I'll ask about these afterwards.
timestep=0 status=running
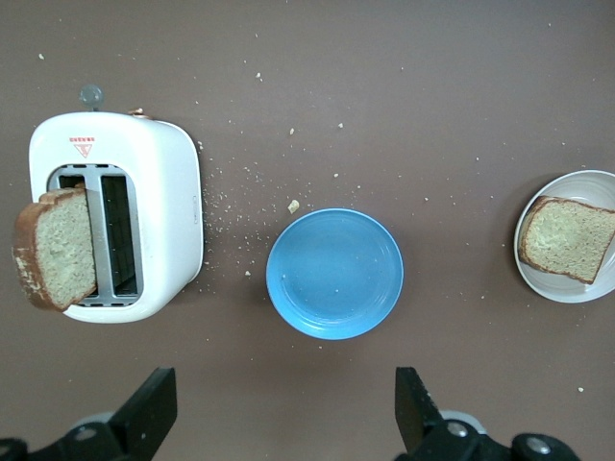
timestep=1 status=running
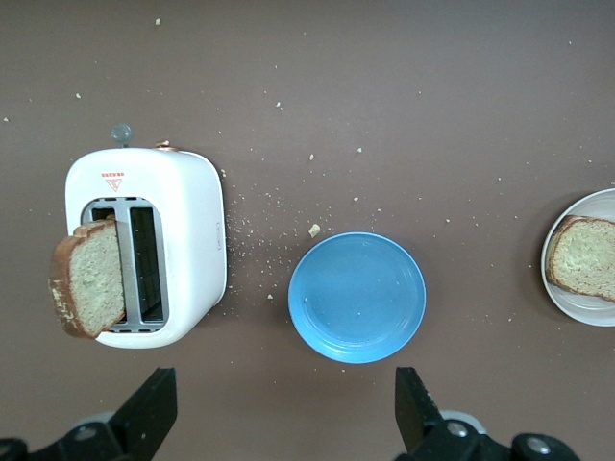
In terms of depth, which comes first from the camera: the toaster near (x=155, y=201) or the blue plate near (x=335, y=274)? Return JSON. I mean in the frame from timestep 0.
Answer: {"result": "toaster"}
